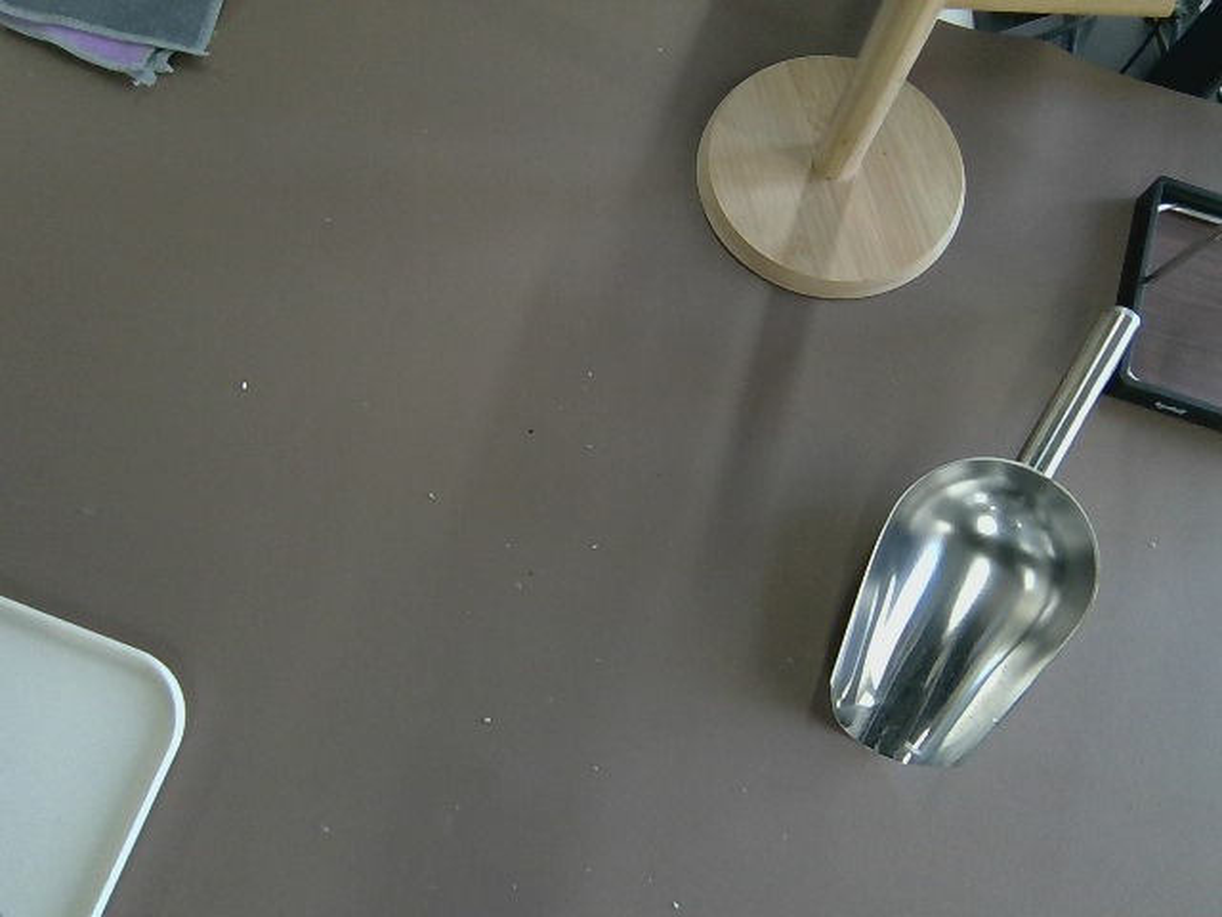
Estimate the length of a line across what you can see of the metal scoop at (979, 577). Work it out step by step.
Real size ≈ 24.1 cm
Endpoints: (882, 756), (1126, 308)
Apparent size = √((1126 − 882)² + (756 − 308)²) = 510 px
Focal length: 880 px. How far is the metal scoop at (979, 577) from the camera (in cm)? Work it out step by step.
Distance from the camera = focal length × real size / apparent size = 880 × 24.1 / 510 = 41.6 cm
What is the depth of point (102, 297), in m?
0.47
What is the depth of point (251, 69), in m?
0.51
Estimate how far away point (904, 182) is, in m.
0.49
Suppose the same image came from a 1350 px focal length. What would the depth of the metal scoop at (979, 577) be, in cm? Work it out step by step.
Distance from the camera = focal length × real size / apparent size = 1350 × 24.1 / 510 = 63.8 cm
